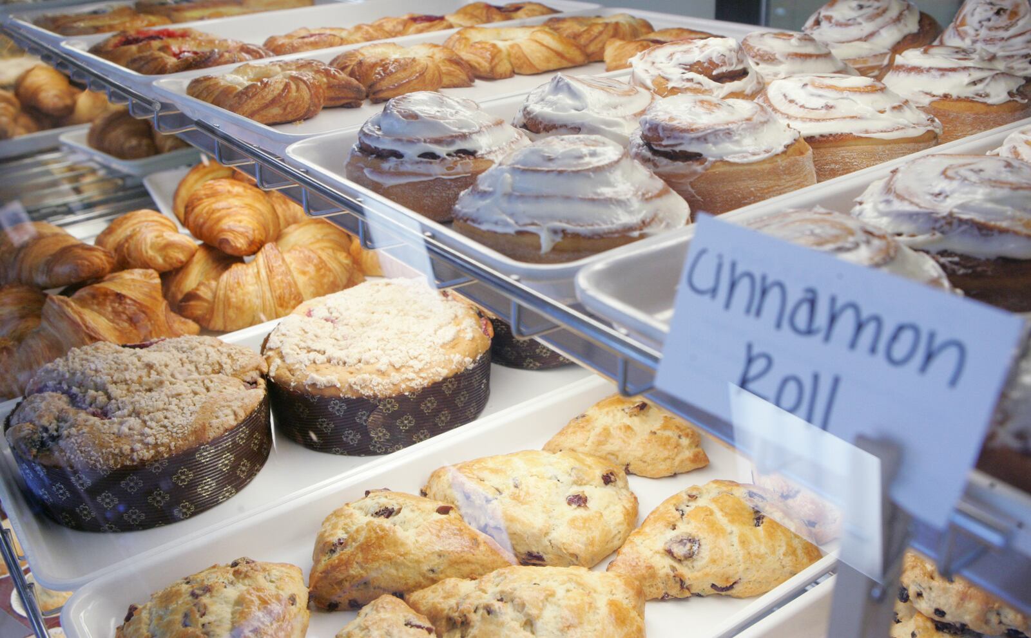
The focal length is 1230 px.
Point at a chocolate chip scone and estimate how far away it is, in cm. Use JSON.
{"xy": [544, 503], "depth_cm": 68.4}
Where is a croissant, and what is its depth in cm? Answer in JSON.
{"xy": [276, 279], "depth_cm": 90.5}
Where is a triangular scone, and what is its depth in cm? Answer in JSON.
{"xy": [714, 544], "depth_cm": 64.3}
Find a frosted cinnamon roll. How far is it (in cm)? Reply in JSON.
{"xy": [567, 201], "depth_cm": 50.6}
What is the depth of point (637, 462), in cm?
72.3
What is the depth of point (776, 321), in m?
0.394
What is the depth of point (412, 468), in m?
0.715
